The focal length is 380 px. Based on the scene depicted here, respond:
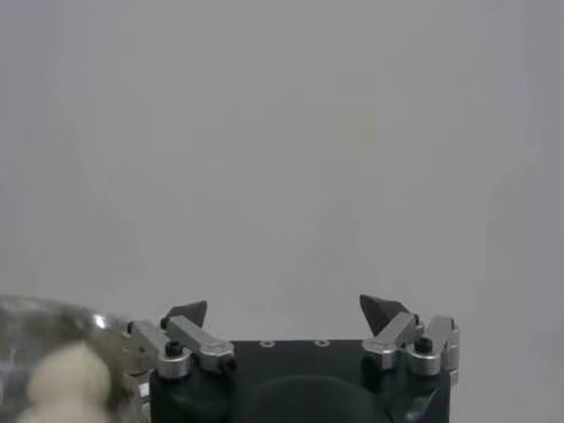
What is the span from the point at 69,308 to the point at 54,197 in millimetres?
381

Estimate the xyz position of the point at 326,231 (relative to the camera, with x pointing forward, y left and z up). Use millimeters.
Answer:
(583, -68, -31)

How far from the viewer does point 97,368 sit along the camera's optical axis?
38.2 centimetres

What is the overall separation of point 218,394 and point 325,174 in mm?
495

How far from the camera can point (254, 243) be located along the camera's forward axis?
0.612 m

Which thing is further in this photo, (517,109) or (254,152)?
(254,152)

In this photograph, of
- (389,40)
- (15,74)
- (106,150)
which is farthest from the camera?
(15,74)

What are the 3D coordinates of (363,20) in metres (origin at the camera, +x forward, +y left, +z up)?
(0.631, -0.133, 0.314)

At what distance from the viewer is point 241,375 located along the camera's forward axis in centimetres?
14.4

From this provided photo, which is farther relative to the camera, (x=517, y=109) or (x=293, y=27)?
(x=293, y=27)

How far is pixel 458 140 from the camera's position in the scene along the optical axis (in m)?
0.548

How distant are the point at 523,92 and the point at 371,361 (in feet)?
1.755

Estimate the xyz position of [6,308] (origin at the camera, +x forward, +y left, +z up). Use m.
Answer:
(0.402, 0.306, -0.107)

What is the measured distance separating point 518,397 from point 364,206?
12.25 inches

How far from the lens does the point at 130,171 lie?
0.697 meters

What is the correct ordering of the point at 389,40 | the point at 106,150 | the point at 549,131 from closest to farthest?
the point at 549,131
the point at 389,40
the point at 106,150

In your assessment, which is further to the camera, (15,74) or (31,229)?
(15,74)

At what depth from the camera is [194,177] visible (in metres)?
0.663

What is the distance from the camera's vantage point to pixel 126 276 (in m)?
0.656

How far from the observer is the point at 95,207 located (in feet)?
2.291

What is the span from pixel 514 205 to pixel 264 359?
0.484 metres

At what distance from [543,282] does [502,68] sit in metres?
0.301

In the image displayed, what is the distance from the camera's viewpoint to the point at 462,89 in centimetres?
56.2
